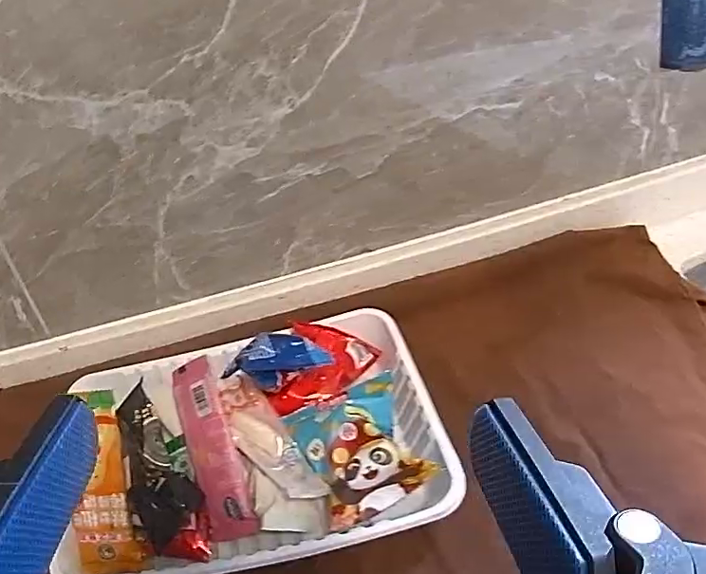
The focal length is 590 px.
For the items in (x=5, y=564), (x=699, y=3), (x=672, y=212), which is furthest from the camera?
(x=672, y=212)

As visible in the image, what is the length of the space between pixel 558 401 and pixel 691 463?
0.378 feet

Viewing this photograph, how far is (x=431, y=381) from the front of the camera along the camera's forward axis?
0.450m

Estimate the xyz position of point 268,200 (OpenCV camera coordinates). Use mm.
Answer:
(-64, -66, 441)

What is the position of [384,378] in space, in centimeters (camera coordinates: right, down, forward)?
(2.2, 6.1, 39.4)

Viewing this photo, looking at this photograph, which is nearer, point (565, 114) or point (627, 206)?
point (565, 114)

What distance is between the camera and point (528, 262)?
0.515 metres

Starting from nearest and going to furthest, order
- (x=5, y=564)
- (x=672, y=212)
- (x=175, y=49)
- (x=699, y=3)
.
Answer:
1. (x=5, y=564)
2. (x=175, y=49)
3. (x=699, y=3)
4. (x=672, y=212)

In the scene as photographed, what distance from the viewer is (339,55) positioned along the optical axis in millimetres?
389

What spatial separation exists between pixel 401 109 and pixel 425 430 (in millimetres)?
233

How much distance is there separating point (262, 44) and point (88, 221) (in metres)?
0.183

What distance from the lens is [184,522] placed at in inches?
12.60

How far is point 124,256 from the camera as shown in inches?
16.93

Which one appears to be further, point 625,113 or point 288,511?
point 625,113

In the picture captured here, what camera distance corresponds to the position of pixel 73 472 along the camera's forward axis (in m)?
0.099

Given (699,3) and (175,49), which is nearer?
(175,49)

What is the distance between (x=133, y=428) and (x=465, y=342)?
0.267 metres

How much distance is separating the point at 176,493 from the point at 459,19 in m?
0.379

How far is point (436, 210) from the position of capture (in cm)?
49.3

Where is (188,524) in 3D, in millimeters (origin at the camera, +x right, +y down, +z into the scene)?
(-96, 145, 324)

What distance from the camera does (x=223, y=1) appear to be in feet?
1.125

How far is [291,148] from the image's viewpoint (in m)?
0.422

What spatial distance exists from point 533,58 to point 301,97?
0.195m
